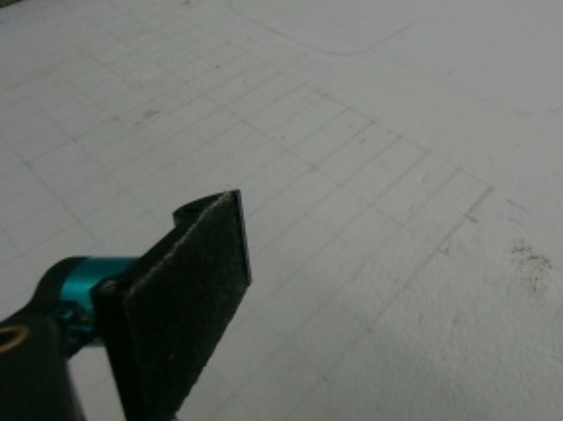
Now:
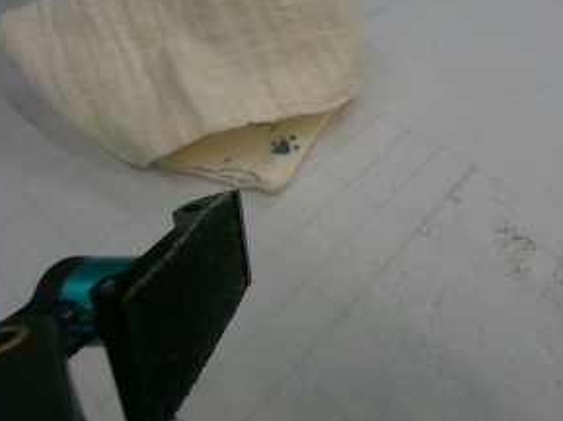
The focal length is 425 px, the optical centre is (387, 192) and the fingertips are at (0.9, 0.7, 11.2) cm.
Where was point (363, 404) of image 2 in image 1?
[386, 415]
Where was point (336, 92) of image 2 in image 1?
[357, 114]
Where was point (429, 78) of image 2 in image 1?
[447, 101]
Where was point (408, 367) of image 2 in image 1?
[429, 381]
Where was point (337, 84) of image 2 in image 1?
[359, 106]
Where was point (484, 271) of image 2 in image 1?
[501, 289]
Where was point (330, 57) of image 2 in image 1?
[350, 80]
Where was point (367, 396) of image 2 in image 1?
[390, 408]
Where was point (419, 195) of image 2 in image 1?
[439, 215]
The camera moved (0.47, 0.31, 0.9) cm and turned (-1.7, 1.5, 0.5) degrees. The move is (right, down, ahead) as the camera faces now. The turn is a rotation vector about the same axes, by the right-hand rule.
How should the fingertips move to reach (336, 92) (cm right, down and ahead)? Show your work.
In image 1: (357, 114)
Lens distortion: small, but the parallax is too slight for a reliable depth
Depth by eye: about 20.9 cm
Right of the camera = (x - centre x) * depth / focal length = (336 - 387) * 20.9 / 425 = -2.5 cm
Down from the camera = (y - centre y) * depth / focal length = (92 - 192) * 20.9 / 425 = -4.9 cm
From the fingertips = (right, down, depth) - fingertips = (-2.5, -4.9, 20.9) - (0.9, 0.7, 11.2) = (-3.4, -5.6, 9.7) cm
Between the fingers? no
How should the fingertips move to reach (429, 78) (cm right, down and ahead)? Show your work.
In image 1: (447, 101)
Lens distortion: small, but the parallax is too slight for a reliable depth
Depth by eye: about 24.9 cm
Right of the camera = (x - centre x) * depth / focal length = (429 - 387) * 24.9 / 425 = 2.5 cm
Down from the camera = (y - centre y) * depth / focal length = (78 - 192) * 24.9 / 425 = -6.7 cm
From the fingertips = (right, down, depth) - fingertips = (2.5, -6.7, 24.9) - (0.9, 0.7, 11.2) = (1.6, -7.4, 13.7) cm
Between the fingers? no
